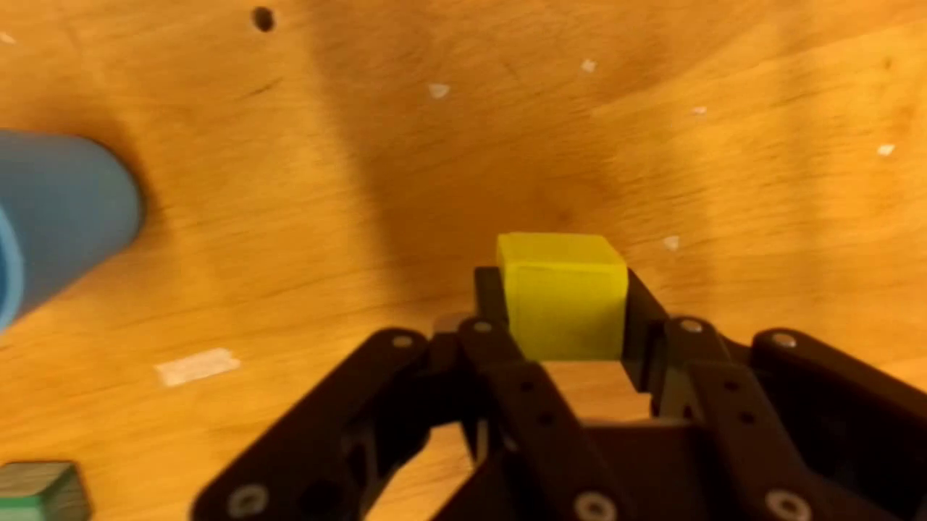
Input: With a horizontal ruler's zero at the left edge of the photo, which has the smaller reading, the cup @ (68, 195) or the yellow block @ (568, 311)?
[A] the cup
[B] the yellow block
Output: [A] the cup
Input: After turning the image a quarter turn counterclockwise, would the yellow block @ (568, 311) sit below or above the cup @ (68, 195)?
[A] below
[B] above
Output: [B] above
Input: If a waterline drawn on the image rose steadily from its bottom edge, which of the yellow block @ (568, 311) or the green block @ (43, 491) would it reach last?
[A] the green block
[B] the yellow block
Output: [B] the yellow block
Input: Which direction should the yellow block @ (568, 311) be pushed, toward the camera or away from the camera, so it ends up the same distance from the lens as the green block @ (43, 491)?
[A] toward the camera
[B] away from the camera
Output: [B] away from the camera
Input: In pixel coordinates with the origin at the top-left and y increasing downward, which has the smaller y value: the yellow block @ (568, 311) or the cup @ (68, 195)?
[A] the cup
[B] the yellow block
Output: [A] the cup
